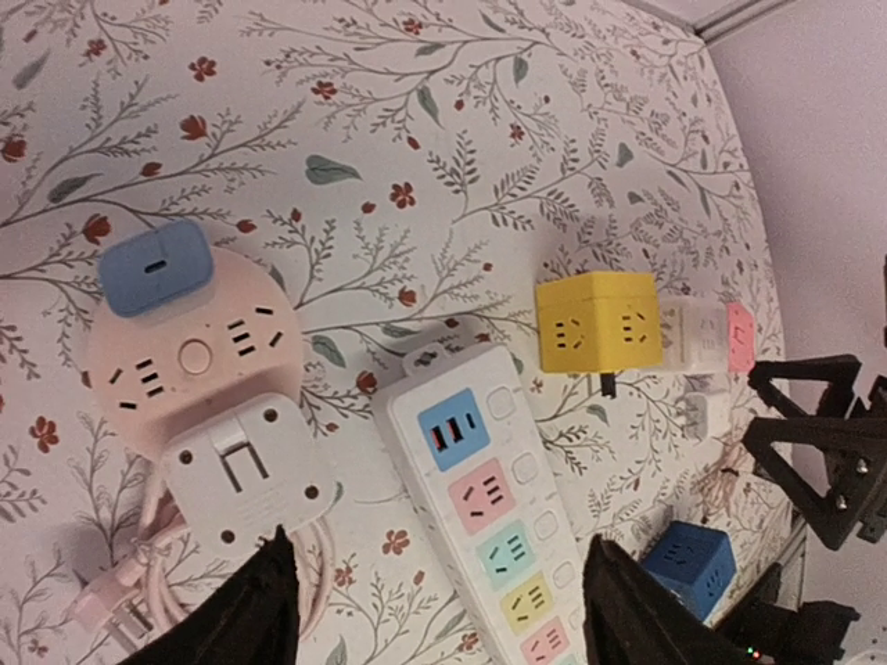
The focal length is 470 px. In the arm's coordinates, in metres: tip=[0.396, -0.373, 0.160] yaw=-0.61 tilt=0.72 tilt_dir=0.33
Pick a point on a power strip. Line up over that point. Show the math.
Power strip: pixel (458, 426)
Where the gripper would land: (327, 479)
Offset right in the image ≈ 0.074 m
Offset up in the image ≈ 0.018 m
Image right, in the arm's axes = (cos(yaw), sin(yaw)) = (cos(-0.61), sin(-0.61)) = (0.820, -0.573)
Image up, in the arm's axes = (-sin(yaw), cos(yaw)) = (0.573, 0.820)
Move = offset right × image right + offset up × image up = 0.074 × (0.820, -0.573) + 0.018 × (0.573, 0.820) = (0.071, -0.028) m
Goal = tip + move = (0.396, -0.373) + (0.071, -0.028) = (0.467, -0.401) m
Length of the move = √(0.071² + (-0.028)²) = 0.076 m
Lined up before moving (within 0.02 m)? 0.076 ≥ 0.02, so no
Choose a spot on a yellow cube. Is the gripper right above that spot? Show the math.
Yellow cube: pixel (599, 317)
Where the gripper would land: (327, 479)
Offset right in the image ≈ 0.151 m
Offset up in the image ≈ 0.076 m
Image right, in the arm's axes = (cos(yaw), sin(yaw)) = (cos(-0.61), sin(-0.61)) = (0.820, -0.573)
Image up, in the arm's axes = (-sin(yaw), cos(yaw)) = (0.573, 0.820)
Move = offset right × image right + offset up × image up = 0.151 × (0.820, -0.573) + 0.076 × (0.573, 0.820) = (0.167, -0.024) m
Goal = tip + move = (0.396, -0.373) + (0.167, -0.024) = (0.563, -0.397) m
Length of the move = √(0.167² + (-0.024)²) = 0.169 m
Lined up (within 0.02 m)? 0.169 ≥ 0.02, so no
